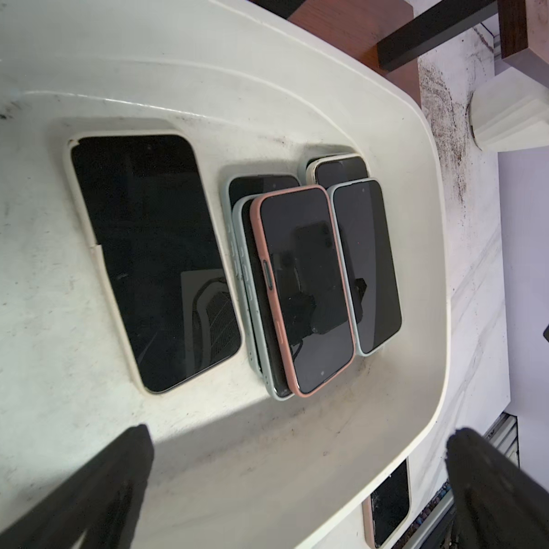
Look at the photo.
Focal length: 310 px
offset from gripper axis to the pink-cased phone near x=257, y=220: Left: 1.3 inches, up: 0.7 inches.
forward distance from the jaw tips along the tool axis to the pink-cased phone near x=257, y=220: 5.9 inches.
